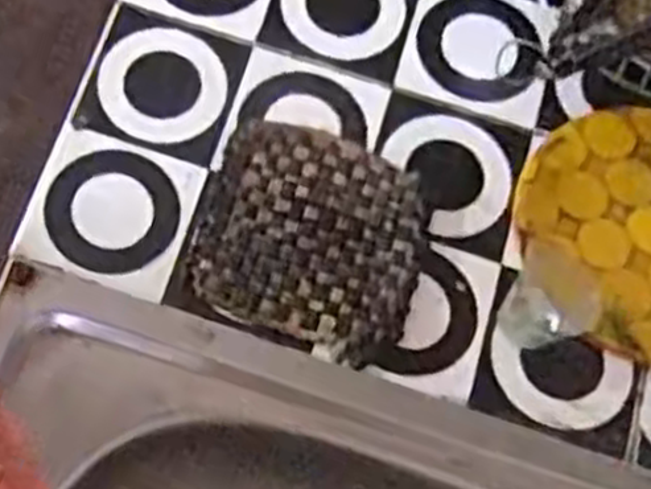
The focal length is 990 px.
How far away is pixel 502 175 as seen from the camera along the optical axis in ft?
2.201

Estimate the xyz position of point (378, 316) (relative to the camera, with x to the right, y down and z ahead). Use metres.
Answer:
(0.032, 0.045, 0.624)

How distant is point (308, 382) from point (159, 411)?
9.2 cm

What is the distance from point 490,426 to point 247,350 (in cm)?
15.1

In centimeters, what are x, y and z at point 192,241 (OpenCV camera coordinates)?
(-8.5, -0.2, 62.3)

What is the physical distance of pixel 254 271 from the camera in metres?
0.620

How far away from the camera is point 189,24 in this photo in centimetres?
67.6

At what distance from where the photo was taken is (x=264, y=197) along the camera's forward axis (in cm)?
63.9

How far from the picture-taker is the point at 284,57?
677 millimetres

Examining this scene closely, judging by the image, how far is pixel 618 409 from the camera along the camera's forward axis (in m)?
0.631

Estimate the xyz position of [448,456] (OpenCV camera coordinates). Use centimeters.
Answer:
(7.1, 12.5, 59.5)

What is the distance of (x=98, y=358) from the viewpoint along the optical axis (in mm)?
588

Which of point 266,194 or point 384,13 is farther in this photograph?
point 384,13

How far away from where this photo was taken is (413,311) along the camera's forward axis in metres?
0.630

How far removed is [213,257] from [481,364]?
18.0 centimetres

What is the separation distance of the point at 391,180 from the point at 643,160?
0.166m

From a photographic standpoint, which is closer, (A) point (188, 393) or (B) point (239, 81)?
(A) point (188, 393)

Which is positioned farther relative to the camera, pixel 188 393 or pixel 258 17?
pixel 258 17

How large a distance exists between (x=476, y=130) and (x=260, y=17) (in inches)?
6.48

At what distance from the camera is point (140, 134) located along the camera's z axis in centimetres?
64.5

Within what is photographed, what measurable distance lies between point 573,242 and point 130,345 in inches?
11.49
